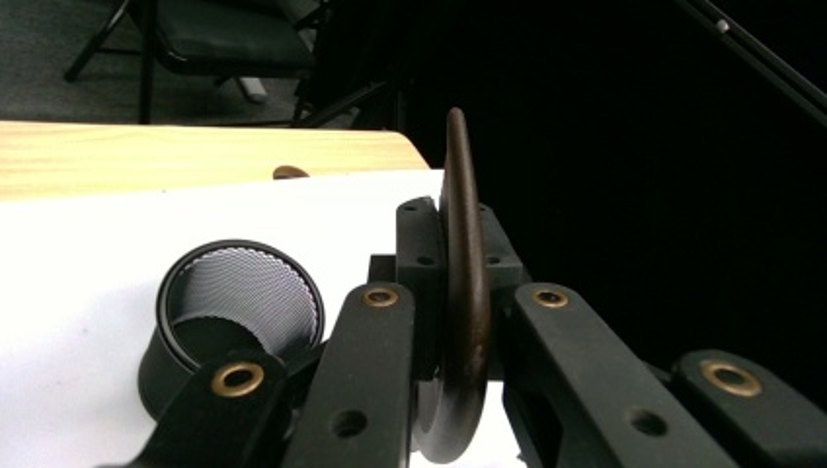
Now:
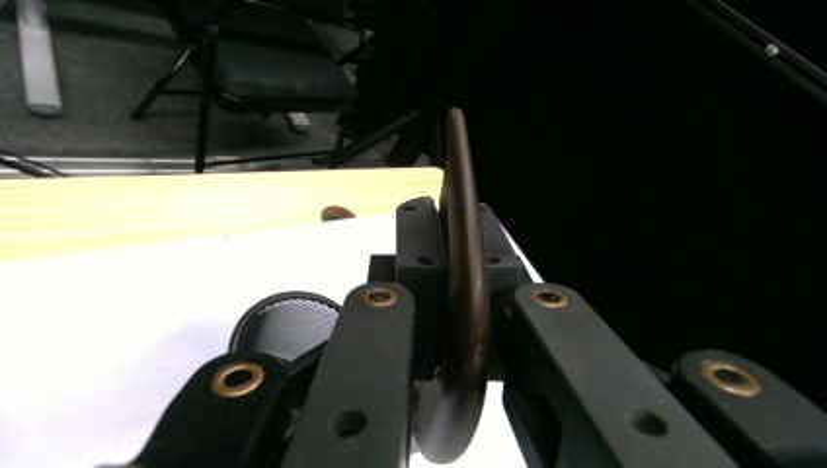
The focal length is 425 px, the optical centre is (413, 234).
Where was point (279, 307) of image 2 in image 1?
[219, 255]
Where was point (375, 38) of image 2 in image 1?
[335, 1]
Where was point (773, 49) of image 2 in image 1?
[724, 25]
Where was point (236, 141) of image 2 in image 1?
[186, 109]
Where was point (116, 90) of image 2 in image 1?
[44, 48]
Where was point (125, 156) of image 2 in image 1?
[58, 121]
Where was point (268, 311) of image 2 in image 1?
[205, 259]
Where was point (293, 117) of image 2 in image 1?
[248, 86]
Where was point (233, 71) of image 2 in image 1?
[178, 28]
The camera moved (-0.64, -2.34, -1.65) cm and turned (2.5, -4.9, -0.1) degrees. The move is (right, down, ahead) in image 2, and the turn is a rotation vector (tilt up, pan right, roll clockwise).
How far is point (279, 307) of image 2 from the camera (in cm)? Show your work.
In image 1: (219, 255)
Lens distortion: small
Corrected for the turn = (219, 255) rotated by (-2.5, 4.9, 0.1) degrees = (261, 272)
Shift in y = 272 - 307 = -35 px
Pixels from centre = 272 - 234 = 38 px
Depth = (focal length × move down - pixels from centre × move ahead) / shift = (425 × (-2.34) - 38 × (-1.65)) / (-35) = (-994.5 - (-62.7)) / (-35) = -931.8 / (-35) = 26.6 cm
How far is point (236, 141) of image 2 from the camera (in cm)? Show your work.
In image 1: (186, 109)
Lens distortion: small
Corrected for the turn = (186, 109) rotated by (-2.5, 4.9, 0.1) degrees = (233, 133)
Shift in y = 133 - 141 = -8 px, too small to triangulate
Depth ≈ 138.8 cm
